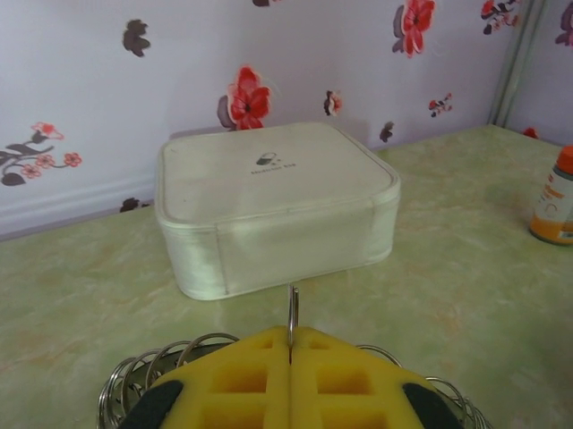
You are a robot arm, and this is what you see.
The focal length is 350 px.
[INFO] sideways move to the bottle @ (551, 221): 30.5 cm right.
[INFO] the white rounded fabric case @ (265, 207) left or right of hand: Left.
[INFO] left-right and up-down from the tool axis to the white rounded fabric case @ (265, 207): 2.5 cm left, 8.5 cm down.
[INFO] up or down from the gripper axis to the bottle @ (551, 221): Down.
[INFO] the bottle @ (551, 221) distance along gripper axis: 29.1 cm.
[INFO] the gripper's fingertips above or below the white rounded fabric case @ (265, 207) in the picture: Below.
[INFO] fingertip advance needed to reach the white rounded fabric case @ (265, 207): 22.5 cm.
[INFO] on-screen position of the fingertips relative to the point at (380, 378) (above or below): Above.
